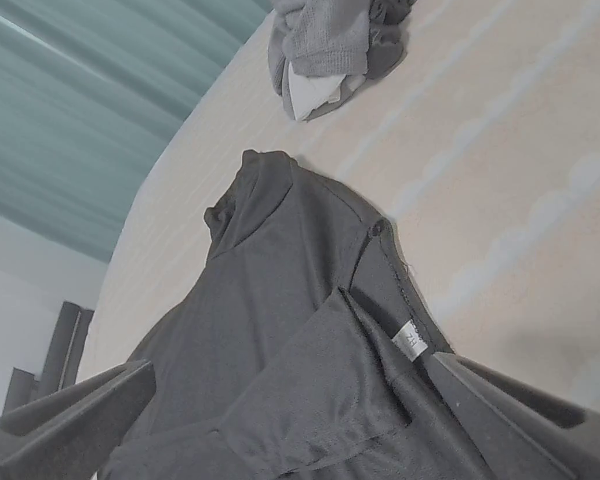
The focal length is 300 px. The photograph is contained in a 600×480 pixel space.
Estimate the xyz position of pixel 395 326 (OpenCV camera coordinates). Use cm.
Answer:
(5.7, 5.1, 17.3)

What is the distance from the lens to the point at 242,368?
0.826 feet

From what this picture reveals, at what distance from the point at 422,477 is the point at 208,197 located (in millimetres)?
498

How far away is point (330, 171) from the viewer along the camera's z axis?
0.282 m

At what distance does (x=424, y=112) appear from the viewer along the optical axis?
0.718ft

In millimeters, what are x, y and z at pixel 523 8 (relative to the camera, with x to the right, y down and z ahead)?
(185, -181, 167)

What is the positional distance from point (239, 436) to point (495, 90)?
31.1cm

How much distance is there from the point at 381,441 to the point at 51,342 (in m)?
2.627

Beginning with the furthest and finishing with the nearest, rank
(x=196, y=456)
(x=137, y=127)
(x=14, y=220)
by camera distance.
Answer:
1. (x=14, y=220)
2. (x=137, y=127)
3. (x=196, y=456)

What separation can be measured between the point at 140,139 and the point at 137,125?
0.093 meters

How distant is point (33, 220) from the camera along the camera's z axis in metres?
1.925

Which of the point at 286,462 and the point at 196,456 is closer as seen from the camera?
the point at 286,462

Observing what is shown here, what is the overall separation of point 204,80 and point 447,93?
143.7 centimetres

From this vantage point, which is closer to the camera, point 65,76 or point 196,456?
point 196,456

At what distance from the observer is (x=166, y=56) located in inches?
47.17

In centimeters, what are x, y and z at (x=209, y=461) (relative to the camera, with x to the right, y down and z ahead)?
(-7.7, 19.7, 22.7)

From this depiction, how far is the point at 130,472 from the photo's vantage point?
322 millimetres

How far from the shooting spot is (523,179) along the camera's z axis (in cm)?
14.5

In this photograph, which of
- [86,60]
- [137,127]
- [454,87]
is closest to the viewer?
[454,87]

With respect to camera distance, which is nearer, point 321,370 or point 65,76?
point 321,370

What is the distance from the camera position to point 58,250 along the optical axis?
2.168 m

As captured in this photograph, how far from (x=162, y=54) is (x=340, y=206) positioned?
4.748ft

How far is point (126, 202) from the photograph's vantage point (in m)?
1.903
